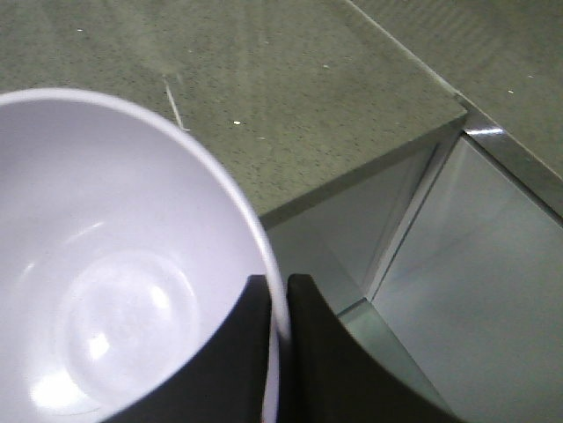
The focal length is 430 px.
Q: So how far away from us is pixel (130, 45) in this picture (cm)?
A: around 58.5 centimetres
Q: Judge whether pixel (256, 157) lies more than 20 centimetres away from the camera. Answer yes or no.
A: yes
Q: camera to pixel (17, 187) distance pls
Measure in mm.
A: around 152 millimetres
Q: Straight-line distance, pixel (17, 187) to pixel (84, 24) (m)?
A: around 0.552 metres
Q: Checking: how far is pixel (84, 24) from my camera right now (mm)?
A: around 614 millimetres
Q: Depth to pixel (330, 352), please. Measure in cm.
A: around 7.9 centimetres
